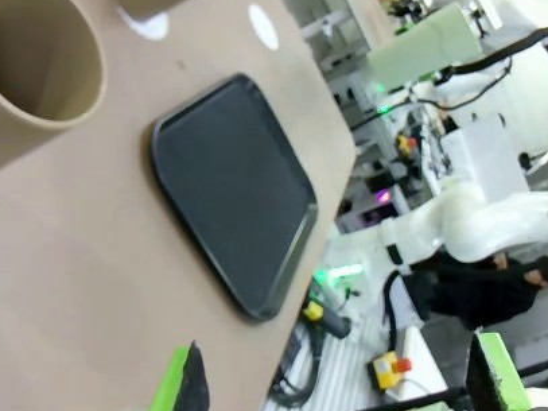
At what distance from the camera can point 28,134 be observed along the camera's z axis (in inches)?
7.60

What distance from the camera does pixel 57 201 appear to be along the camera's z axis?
374 millimetres

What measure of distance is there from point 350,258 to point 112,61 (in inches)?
29.19

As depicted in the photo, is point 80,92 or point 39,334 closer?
point 80,92

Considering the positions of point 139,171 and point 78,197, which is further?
point 139,171

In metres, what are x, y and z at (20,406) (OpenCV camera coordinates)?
(-0.170, 0.135, 0.282)

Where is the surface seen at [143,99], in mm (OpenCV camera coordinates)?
(-144, -115, 520)

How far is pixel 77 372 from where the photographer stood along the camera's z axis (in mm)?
334

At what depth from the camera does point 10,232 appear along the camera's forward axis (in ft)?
1.067

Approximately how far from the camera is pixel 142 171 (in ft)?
1.576

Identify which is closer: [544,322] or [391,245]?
[391,245]

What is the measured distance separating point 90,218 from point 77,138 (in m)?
0.076

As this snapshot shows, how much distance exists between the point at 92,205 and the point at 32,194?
0.062 meters

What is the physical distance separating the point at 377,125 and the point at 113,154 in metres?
2.042

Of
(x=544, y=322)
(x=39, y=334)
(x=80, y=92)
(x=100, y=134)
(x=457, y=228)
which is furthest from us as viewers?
(x=544, y=322)

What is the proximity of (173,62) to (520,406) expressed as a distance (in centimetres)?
57.8

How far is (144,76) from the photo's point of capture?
53.4 centimetres

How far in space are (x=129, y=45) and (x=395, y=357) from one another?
0.972m

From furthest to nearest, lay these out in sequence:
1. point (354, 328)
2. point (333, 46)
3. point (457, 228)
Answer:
point (333, 46) > point (354, 328) > point (457, 228)

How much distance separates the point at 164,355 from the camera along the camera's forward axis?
16.54 inches

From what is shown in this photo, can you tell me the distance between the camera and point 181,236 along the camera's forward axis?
19.74 inches

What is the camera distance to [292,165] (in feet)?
2.610

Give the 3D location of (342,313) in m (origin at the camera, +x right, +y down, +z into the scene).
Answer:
(0.150, 0.239, 1.066)
